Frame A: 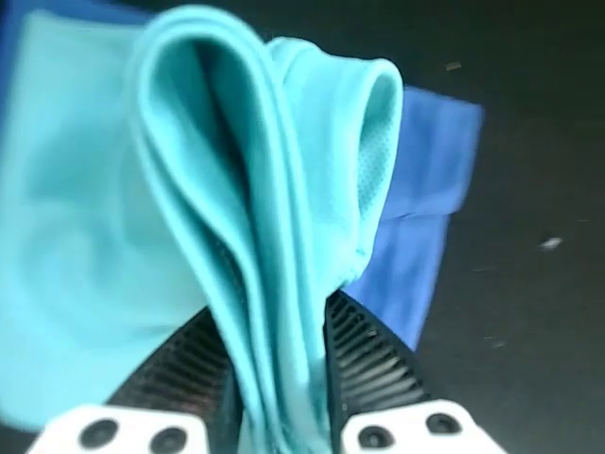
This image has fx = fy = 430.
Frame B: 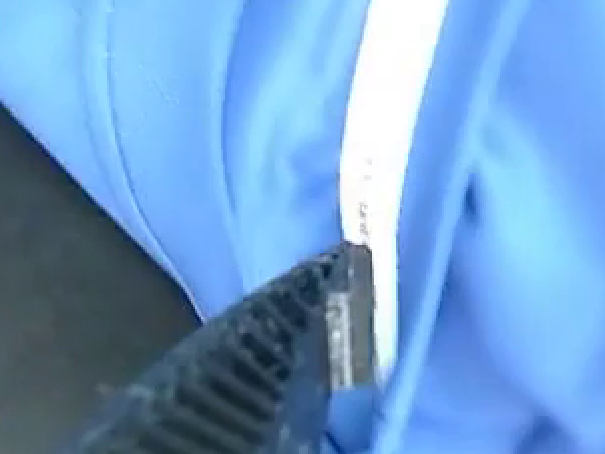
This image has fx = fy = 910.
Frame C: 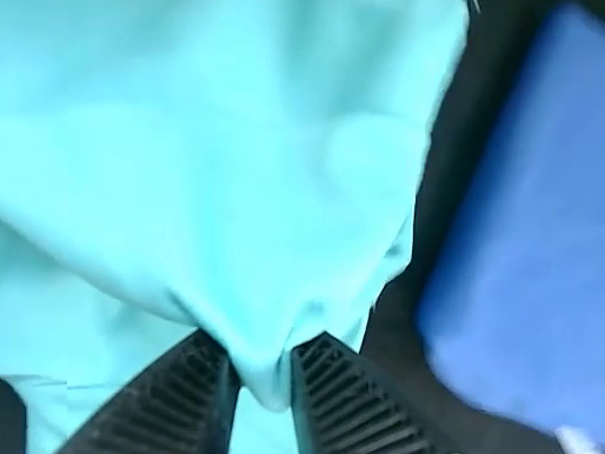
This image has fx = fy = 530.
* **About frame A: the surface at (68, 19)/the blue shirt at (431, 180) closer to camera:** The surface at (68, 19)
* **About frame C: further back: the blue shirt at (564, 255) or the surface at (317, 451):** The blue shirt at (564, 255)
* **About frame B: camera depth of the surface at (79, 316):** 207 mm
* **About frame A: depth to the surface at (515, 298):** 244 mm
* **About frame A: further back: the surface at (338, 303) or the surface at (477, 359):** The surface at (477, 359)
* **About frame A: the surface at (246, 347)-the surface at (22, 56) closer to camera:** The surface at (246, 347)
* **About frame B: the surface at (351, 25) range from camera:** 142 mm
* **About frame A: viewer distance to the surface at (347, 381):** 88 mm
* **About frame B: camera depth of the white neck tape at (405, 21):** 139 mm
